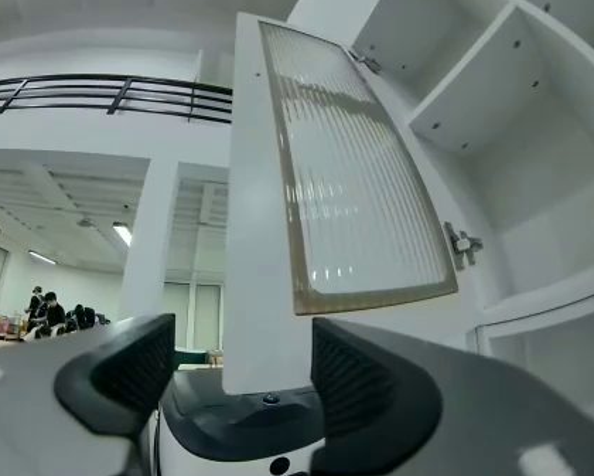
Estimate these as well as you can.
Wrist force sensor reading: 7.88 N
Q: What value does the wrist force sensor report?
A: 7.88 N
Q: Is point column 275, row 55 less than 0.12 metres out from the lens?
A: No
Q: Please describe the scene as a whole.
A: Two dark gripper fingers appear in the foreground, facing a white cabinet with empty shelves and an open door that holds a ribbed translucent panel. Behind it is a large white interior with an upper level bordered by a black railing. People in dark clothing are visible in the background at the lower left, beneath ceiling lights.
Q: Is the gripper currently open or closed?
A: The gripper is open.
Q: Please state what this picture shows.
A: The picture shows a wrist-level view of a gripper in front of a white cabinet whose door, fitted with a ribbed translucent panel, stands open.
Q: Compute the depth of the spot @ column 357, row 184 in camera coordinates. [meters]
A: Maybe 0.222 metres.
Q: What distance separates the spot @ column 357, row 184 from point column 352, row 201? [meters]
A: Close to 0.025 metres.
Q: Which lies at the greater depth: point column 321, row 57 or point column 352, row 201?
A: Point column 321, row 57 is further.
